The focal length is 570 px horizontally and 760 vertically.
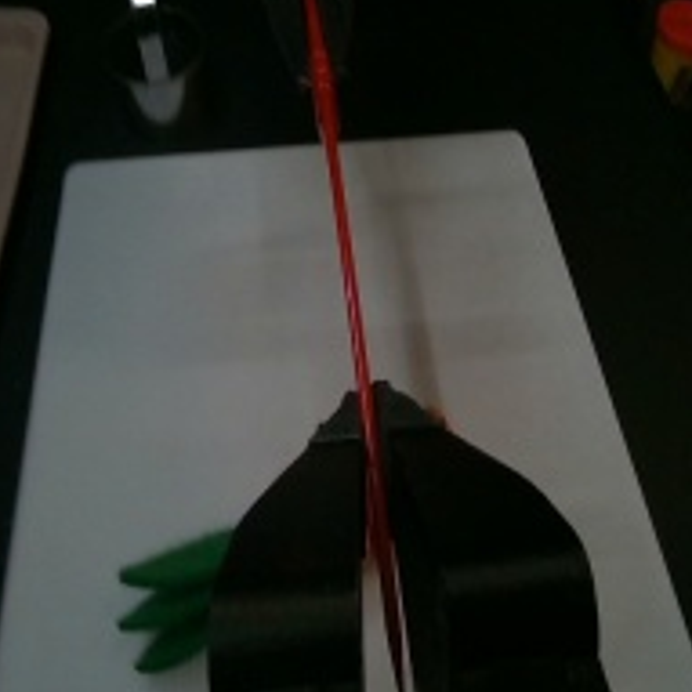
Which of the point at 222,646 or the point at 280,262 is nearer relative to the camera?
the point at 222,646

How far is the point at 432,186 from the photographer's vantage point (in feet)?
1.07

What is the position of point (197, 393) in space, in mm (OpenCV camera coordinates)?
(-68, 16, 264)

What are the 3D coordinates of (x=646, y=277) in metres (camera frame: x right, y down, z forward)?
(0.167, -0.029, 0.309)

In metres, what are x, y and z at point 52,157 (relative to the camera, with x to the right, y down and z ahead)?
(-0.168, -0.081, 0.324)

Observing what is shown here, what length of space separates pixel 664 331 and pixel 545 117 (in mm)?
129

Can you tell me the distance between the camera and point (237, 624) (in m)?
0.07

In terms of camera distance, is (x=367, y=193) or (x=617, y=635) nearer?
(x=617, y=635)

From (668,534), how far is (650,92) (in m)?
0.24

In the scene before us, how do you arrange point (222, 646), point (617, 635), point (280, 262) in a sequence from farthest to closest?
1. point (280, 262)
2. point (617, 635)
3. point (222, 646)

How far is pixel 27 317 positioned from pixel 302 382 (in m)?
0.14

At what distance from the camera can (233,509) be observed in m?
0.24

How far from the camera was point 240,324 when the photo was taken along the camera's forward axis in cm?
28.1

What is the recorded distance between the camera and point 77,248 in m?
0.30

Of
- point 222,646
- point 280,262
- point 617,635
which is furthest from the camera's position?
point 280,262

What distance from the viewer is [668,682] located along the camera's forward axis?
222 millimetres

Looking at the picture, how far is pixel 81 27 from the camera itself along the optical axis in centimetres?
37.4

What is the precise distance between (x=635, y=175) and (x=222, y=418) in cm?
26.8

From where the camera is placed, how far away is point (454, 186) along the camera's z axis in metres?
0.33

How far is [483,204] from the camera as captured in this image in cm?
32.3

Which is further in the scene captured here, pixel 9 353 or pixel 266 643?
pixel 9 353

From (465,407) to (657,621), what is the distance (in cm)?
10.3

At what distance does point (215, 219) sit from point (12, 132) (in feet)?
0.43
